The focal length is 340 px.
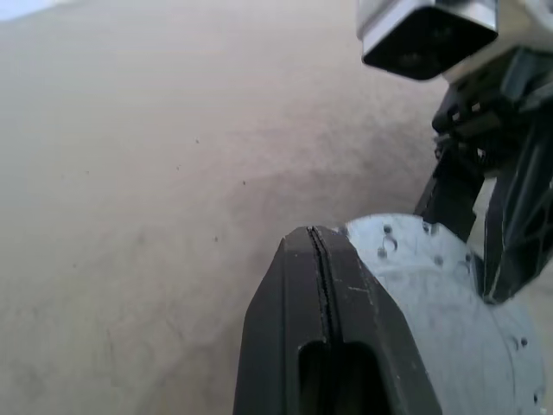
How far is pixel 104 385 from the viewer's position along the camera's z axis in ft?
0.412

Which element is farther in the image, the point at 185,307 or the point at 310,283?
the point at 185,307

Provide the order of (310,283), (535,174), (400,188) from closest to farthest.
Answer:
(310,283) < (535,174) < (400,188)

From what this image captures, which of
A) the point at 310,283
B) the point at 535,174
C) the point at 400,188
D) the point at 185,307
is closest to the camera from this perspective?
the point at 310,283

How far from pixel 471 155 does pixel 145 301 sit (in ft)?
0.529

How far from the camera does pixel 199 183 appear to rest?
207 millimetres

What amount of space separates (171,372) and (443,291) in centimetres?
10.2

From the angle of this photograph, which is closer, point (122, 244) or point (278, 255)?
point (278, 255)

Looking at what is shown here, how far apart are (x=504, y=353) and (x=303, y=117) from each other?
0.200 metres

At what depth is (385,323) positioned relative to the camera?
62mm

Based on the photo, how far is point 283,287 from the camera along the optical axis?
66mm

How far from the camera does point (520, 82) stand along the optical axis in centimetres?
12.6

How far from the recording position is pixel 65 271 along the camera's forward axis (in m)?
0.161

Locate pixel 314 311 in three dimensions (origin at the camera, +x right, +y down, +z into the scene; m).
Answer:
(0.007, 0.018, 0.061)

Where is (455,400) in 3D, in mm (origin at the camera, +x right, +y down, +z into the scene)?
(49, 52, 93)

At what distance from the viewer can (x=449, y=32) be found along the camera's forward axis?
0.115m

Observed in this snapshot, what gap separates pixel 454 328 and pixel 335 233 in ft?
0.164

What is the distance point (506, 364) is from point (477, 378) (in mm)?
12

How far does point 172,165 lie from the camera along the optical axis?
0.220 m

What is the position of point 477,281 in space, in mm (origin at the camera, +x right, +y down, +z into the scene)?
(66, 23, 113)

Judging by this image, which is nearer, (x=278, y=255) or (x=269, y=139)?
(x=278, y=255)

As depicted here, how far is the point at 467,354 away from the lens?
0.328 ft

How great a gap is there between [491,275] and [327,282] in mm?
72
